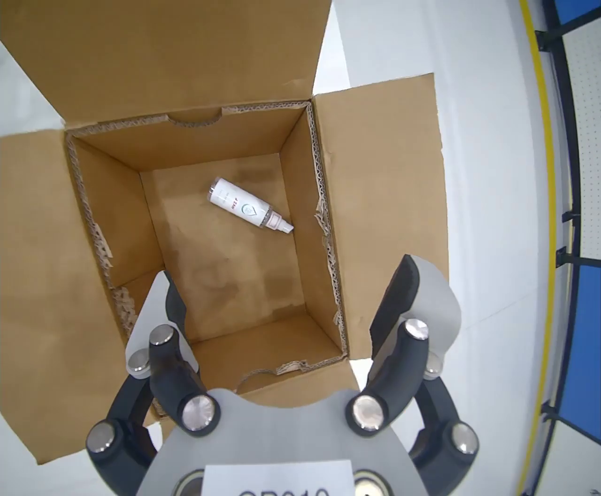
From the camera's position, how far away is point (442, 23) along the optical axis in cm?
107.2

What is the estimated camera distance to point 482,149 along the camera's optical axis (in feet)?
4.06

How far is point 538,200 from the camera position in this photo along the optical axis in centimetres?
139.4

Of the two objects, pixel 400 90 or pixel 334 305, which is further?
pixel 334 305

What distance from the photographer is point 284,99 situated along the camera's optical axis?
0.23 meters

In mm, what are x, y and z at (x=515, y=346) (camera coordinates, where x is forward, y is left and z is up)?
(1545, -1596, -682)

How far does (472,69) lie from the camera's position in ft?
3.77

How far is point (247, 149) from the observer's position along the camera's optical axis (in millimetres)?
333

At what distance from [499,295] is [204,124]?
1.92m

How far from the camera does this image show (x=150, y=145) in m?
0.26

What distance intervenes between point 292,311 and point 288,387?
158 millimetres

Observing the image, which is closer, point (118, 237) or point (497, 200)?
point (118, 237)

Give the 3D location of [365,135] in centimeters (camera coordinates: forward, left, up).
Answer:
(22.7, -7.3, 11.7)

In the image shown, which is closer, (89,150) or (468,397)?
(89,150)

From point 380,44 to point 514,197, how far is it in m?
1.22

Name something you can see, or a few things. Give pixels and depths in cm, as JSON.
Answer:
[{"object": "bottle", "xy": [244, 208], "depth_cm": 33.7}, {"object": "box", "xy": [375, 188], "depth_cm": 23.7}]

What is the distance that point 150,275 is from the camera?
11.88 inches

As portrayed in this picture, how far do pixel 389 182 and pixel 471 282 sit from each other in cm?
150.9
